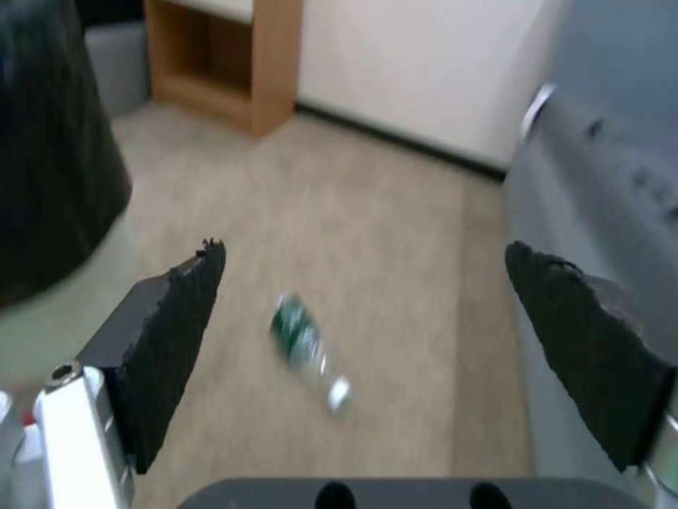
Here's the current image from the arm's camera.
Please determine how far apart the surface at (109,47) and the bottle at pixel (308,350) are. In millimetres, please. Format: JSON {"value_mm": 979}
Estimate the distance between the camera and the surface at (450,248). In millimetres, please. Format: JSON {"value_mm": 884}
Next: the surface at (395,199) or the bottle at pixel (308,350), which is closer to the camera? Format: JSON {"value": "bottle at pixel (308,350)"}
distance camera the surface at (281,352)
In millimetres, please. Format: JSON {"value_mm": 564}
